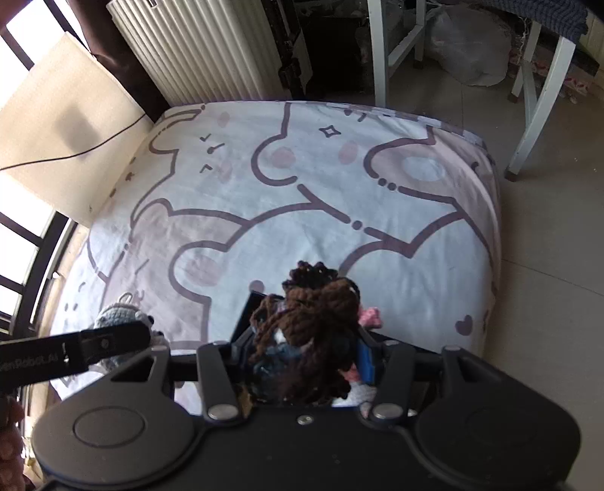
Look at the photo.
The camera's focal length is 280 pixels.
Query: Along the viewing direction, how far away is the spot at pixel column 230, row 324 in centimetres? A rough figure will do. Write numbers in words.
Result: thirty-three centimetres
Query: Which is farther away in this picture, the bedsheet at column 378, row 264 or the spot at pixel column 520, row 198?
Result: the spot at pixel column 520, row 198
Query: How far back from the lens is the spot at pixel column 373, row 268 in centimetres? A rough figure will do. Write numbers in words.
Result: thirty-two centimetres
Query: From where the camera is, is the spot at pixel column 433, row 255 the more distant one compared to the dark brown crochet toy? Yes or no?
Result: yes
